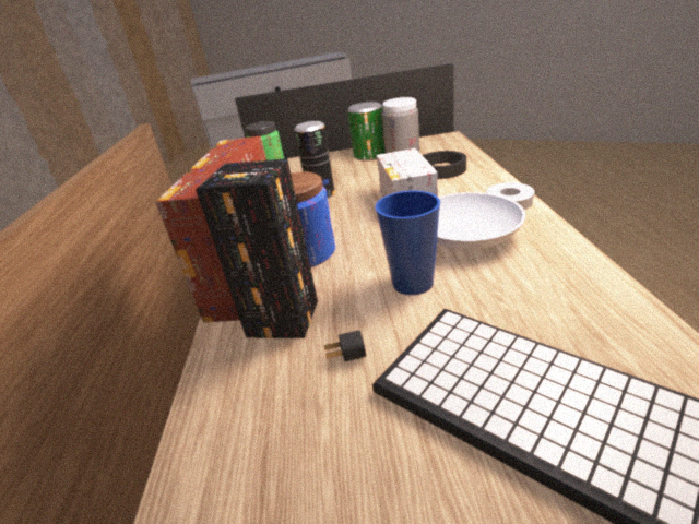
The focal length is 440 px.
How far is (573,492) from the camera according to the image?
0.295 metres

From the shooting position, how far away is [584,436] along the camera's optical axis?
0.323 m

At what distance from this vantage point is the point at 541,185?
8.114ft

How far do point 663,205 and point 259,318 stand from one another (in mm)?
2304

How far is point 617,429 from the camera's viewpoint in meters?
0.324

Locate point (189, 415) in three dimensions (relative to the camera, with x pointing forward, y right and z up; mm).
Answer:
(413, -151, -145)

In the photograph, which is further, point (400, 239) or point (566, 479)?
point (400, 239)

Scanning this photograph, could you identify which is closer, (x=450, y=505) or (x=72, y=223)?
(x=450, y=505)

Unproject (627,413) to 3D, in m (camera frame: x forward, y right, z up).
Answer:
(0.335, 0.213, -0.116)

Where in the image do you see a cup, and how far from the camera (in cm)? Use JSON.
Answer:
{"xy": [410, 238], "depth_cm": 47.4}

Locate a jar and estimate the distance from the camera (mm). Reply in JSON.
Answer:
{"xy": [401, 124], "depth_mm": 870}

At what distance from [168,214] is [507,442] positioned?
1.252 feet

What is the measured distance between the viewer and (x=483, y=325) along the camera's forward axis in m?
0.439

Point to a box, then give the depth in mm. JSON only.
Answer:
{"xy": [261, 247], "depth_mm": 426}

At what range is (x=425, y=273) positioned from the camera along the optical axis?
20.01 inches

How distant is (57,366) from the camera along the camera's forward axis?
0.567 metres

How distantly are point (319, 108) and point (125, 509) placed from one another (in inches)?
35.46

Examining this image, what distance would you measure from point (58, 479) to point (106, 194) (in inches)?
17.63

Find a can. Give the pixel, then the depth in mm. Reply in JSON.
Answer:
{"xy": [315, 153], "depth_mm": 755}

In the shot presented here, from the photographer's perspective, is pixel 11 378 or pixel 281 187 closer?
pixel 281 187

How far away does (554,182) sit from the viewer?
2.475 metres
